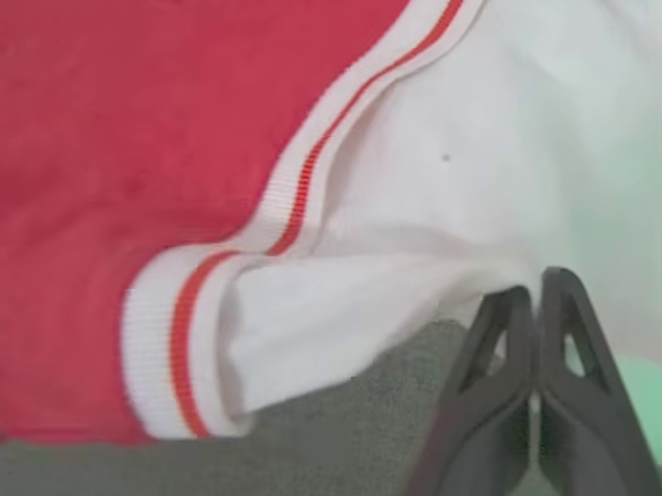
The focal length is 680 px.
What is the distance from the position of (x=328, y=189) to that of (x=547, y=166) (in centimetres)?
5.8

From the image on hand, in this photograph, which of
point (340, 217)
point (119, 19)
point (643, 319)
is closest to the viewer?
point (643, 319)

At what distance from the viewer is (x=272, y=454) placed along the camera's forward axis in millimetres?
201

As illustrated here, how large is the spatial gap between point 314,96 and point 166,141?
0.152 feet

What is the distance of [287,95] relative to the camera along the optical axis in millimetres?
185

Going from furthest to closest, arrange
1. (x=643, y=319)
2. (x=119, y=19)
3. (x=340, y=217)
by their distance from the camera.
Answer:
(x=119, y=19), (x=340, y=217), (x=643, y=319)

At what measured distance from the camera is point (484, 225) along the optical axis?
143 millimetres

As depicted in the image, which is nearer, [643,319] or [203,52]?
[643,319]

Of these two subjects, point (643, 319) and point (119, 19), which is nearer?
point (643, 319)

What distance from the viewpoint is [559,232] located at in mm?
135

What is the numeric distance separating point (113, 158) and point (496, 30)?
0.374 ft

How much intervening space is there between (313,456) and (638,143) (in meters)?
0.12

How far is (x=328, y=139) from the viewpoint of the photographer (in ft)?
0.58

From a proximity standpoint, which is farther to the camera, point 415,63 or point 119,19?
point 119,19

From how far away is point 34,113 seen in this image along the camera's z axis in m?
0.23

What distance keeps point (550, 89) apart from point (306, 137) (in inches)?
2.58

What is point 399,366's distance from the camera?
0.594 ft

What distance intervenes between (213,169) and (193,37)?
1.59 inches

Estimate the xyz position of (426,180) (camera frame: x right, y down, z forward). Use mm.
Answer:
(21, -15, 155)

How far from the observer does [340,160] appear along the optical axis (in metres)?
0.17

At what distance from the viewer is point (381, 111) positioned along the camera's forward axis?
0.17 meters

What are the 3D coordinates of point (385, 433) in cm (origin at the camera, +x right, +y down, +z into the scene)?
(1.5, 4.7, 18.3)

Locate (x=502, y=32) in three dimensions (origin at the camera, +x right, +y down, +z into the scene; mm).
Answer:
(38, -50, 151)
